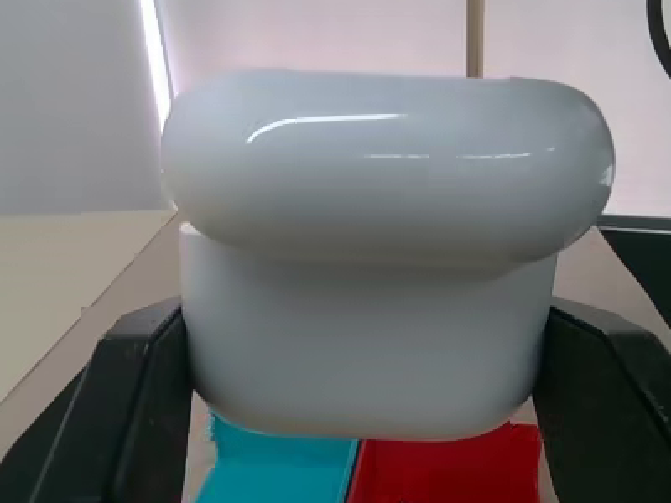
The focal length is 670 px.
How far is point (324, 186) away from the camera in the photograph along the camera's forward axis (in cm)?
6.9

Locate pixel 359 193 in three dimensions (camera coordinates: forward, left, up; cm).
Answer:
(6.9, -0.2, 0.6)

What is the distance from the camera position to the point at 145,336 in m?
0.081

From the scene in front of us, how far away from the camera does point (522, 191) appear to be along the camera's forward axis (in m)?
0.070

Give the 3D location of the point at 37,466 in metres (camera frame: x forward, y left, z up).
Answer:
(0.060, 0.028, -0.020)

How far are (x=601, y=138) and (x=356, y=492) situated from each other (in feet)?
0.649

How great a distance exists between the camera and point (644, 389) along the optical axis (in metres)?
0.070

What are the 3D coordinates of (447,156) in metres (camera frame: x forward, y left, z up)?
(0.069, -0.011, 0.010)

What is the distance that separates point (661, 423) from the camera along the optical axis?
0.215ft

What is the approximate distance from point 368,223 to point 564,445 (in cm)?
4.2

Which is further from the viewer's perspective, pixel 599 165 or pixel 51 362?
pixel 51 362

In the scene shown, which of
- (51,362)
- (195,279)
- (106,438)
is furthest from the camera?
(51,362)

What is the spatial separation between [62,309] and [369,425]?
0.447 metres

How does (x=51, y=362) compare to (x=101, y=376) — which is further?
(x=51, y=362)

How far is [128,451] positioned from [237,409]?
0.094 ft

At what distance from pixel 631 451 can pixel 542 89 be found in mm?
40

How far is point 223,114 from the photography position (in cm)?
7.1

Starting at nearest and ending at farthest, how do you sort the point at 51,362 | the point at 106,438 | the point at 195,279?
the point at 106,438
the point at 195,279
the point at 51,362

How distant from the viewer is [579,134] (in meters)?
0.071

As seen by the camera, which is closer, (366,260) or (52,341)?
(366,260)

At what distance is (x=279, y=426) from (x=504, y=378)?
0.102ft

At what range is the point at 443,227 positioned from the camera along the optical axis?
0.071 meters

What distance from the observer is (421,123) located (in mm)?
70
